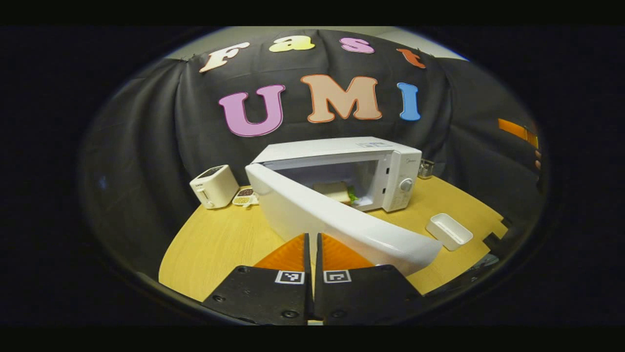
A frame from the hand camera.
Camera-to-point at column 365, row 189 range? Tell me briefly.
Approximately 47.0 centimetres.
I need to know which of the white microwave @ column 364, row 149 and the white toaster @ column 214, row 185 is farther from the camera. Tell me briefly.
It would be the white toaster.
Which sits in front relative to the camera, the point at column 234, row 166 or the sandwich @ column 337, row 190? Tell me briefly.
The sandwich @ column 337, row 190, I think.
Is the wooden table @ column 220, row 241 farther from the camera than the point at column 373, row 238, or is it the other way around? Tell me briefly.
The wooden table @ column 220, row 241 sits farther back.
Which sits closer to the camera, the point at column 185, row 216 or the point at column 359, row 261, in this frame? Tell me briefly.
Should be the point at column 359, row 261.
Checking: how far is the point at column 237, row 153 from my camera right now? Tell me briefly.
It's roughly 66.5 centimetres from the lens.
